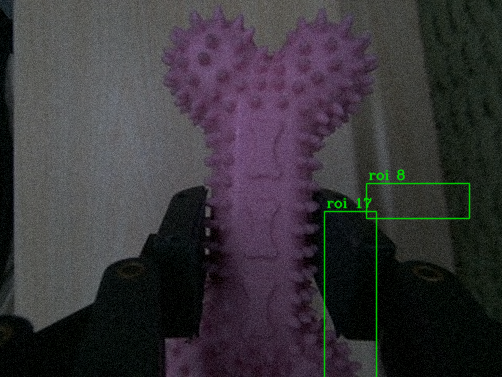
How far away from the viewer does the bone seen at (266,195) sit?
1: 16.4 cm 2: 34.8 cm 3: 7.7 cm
3: 7.7 cm
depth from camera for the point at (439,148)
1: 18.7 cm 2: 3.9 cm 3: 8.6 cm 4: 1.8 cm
1: 18.7 cm
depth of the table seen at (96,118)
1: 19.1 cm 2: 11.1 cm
1: 19.1 cm
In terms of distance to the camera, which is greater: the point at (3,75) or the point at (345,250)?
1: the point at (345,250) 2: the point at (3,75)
2: the point at (3,75)
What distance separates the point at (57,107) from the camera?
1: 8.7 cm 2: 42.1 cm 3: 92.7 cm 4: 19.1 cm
4: 19.1 cm
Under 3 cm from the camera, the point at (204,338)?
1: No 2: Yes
1: No
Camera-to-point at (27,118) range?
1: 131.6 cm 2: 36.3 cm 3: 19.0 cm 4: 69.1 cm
3: 19.0 cm
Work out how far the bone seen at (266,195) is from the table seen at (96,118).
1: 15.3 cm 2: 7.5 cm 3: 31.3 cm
1: 15.3 cm
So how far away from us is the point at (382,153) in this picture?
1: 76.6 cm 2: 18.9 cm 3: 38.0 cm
2: 18.9 cm
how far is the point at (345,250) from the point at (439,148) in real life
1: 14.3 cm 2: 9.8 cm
1: 14.3 cm
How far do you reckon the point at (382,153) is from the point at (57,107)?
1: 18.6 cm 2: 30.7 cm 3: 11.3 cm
1: 18.6 cm
